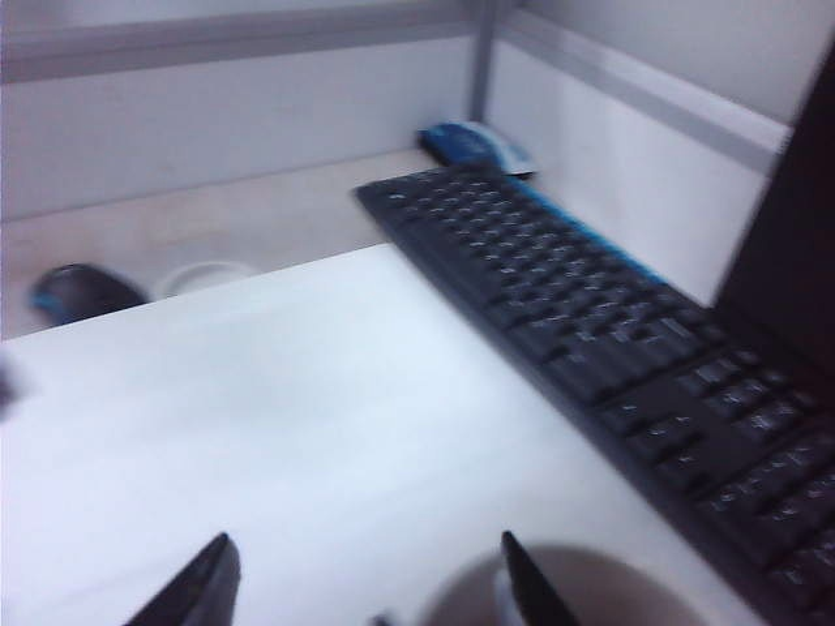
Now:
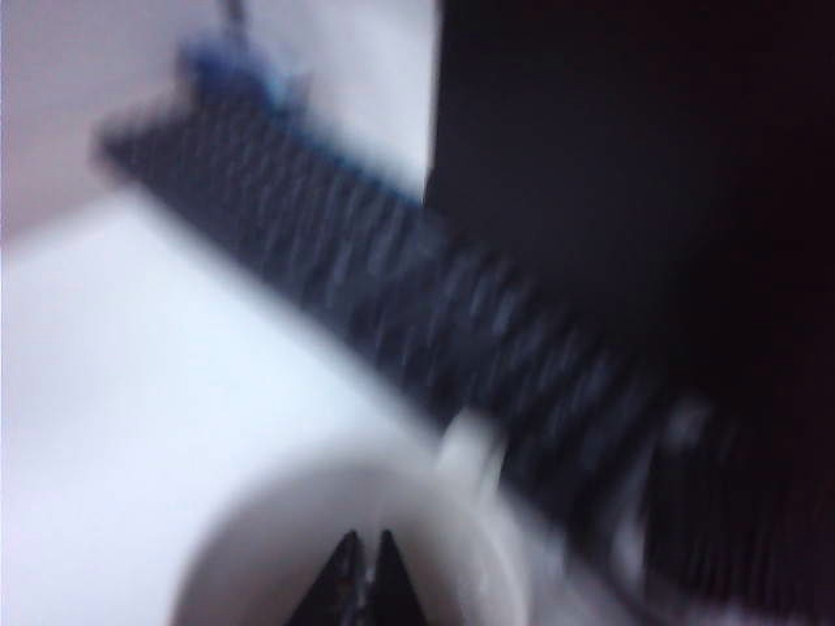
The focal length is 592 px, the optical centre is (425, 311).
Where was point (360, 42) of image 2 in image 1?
[598, 153]
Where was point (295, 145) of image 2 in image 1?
[533, 237]
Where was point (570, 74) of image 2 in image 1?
out of view
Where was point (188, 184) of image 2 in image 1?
[435, 256]
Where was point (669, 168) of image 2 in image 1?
out of view
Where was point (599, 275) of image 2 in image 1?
out of view
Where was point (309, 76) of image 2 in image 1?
[533, 176]
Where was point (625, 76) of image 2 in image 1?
out of view
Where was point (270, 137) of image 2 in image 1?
[510, 226]
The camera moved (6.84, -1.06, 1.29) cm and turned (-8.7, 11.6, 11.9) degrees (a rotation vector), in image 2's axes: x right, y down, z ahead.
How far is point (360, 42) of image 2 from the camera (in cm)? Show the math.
Match in image 1: (598, 153)
Lens distortion: small
Corrected for the turn = (598, 153) rotated by (8.7, -11.6, -11.9) degrees = (434, 38)
Shift in x = 434 − 360 = 74 px
Pixels from centre = 434 − 425 = 9 px
Depth = (focal length × move right − pixels from centre × move ahead) / shift = (592 × 6.84 − 9 × 1.29) / 74 = (4049.28 − 11.61) / 74 = 4037.67 / 74 = 54.6 cm
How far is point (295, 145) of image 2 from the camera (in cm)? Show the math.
Match in image 1: (533, 237)
Lens distortion: small
Corrected for the turn = (533, 237) rotated by (8.7, -11.6, -11.9) degrees = (387, 136)
Shift in x = 387 − 295 = 92 px
Pixels from centre = 387 − 425 = -38 px
Depth = (focal length × move right − pixels from centre × move ahead) / shift = (592 × 6.84 − (-38) × 1.29) / 92 = (4049.28 − (-49.02)) / 92 = 4098.3 / 92 = 44.5 cm
